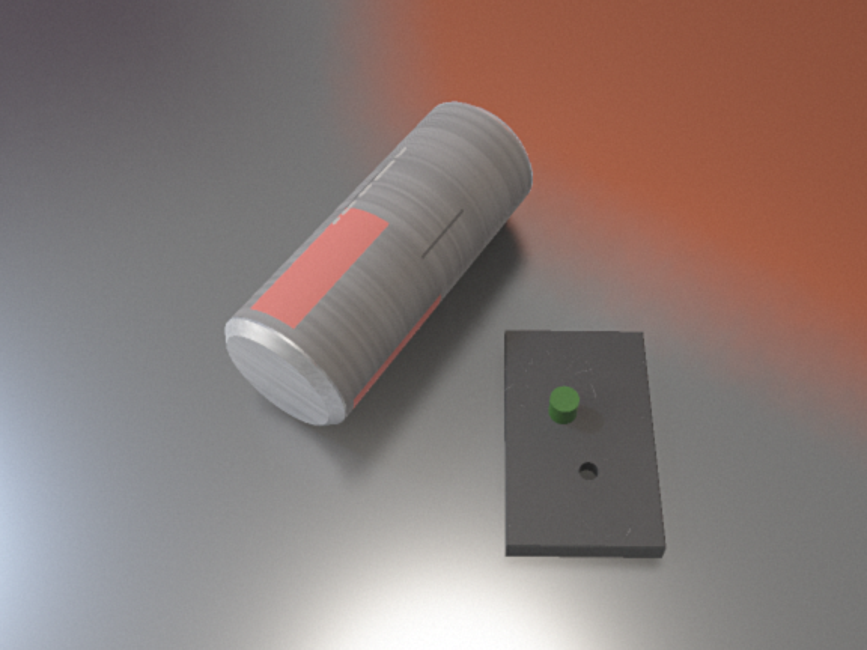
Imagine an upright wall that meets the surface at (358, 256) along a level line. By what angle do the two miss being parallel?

79°.

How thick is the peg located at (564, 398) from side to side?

0.010 meters.

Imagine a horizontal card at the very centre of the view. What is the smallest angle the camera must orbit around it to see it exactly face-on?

34°.

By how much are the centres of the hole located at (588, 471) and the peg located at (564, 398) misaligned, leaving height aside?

0.025 meters.

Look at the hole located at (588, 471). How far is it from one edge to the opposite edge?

0.007 meters.

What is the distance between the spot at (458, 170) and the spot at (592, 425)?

0.107 meters.

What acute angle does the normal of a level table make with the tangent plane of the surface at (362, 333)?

38°.

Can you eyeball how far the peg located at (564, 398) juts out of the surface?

0.009 meters.

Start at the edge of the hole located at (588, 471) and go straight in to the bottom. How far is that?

0.006 meters.

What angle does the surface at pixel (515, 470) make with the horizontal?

0°.

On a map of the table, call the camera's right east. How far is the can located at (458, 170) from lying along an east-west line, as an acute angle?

56°.

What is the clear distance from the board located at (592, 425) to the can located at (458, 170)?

0.026 meters.

